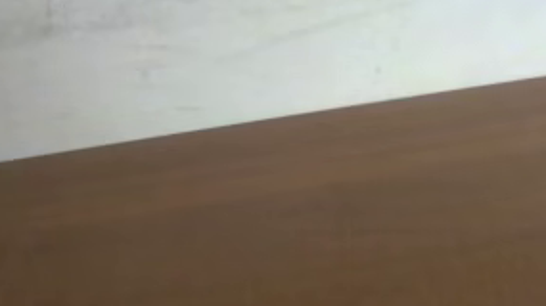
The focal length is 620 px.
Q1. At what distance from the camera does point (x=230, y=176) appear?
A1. 53.0 cm

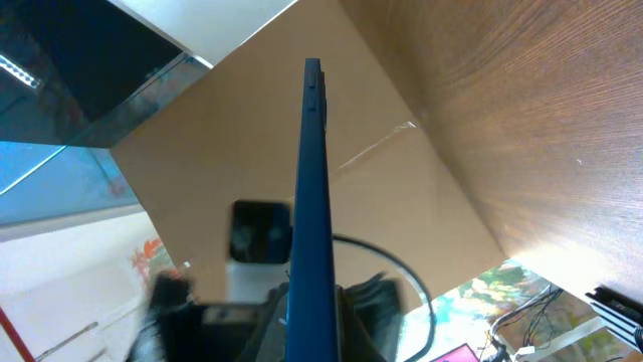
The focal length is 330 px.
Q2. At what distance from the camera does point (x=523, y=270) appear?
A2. 219.1 cm

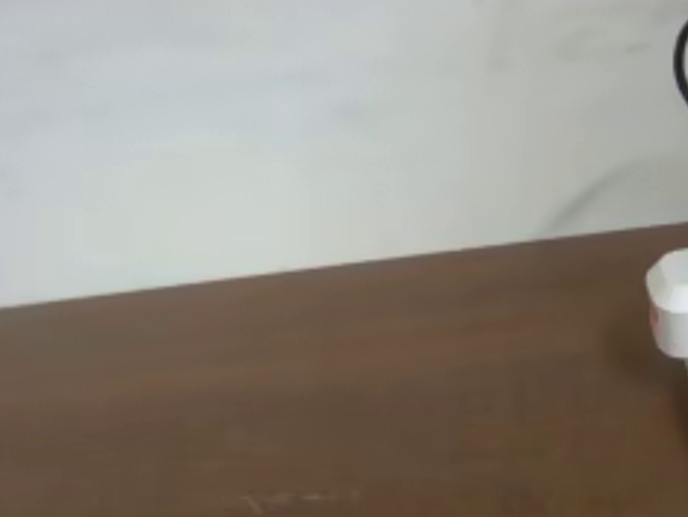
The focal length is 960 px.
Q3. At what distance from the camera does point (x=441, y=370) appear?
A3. 49.3 cm

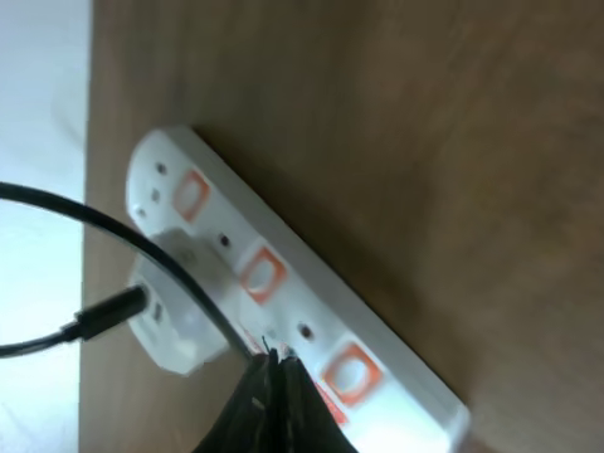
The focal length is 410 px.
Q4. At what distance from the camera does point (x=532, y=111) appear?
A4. 11.5 cm

